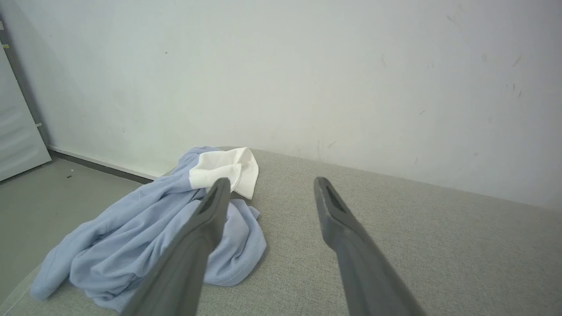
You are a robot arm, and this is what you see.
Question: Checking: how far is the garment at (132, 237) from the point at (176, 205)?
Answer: 5.8 cm

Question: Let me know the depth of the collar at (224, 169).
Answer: 29.5 cm

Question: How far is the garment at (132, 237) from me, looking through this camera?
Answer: 22.8 cm

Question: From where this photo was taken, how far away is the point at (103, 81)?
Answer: 86.7 cm

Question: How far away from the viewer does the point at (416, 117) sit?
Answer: 54.1 cm

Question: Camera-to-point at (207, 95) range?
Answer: 72.4 cm

